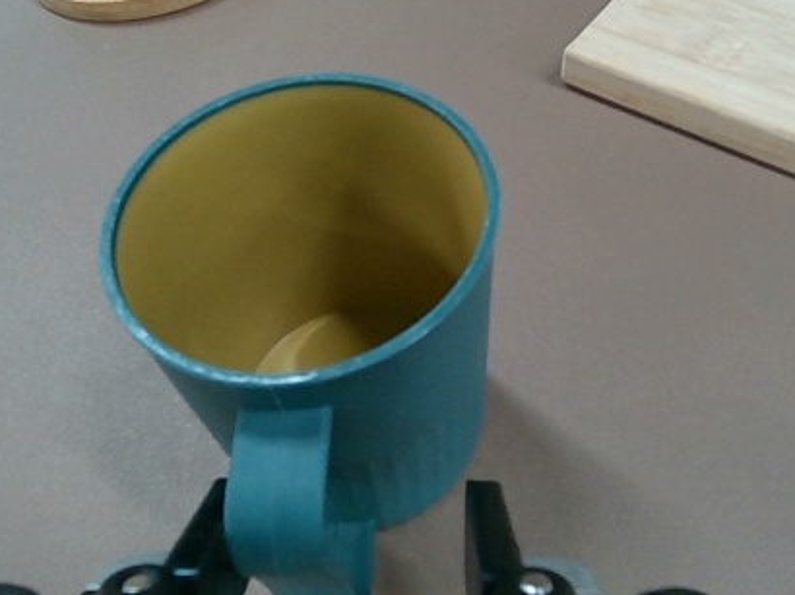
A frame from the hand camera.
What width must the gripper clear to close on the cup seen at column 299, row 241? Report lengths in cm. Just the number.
6.5
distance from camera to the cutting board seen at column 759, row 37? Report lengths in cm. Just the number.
30.2
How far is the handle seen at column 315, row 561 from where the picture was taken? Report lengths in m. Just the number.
0.130
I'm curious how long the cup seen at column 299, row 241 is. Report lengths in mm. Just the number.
113
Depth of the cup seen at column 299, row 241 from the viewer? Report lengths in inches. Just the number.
8.3
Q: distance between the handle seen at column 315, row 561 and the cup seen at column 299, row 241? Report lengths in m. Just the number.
0.100
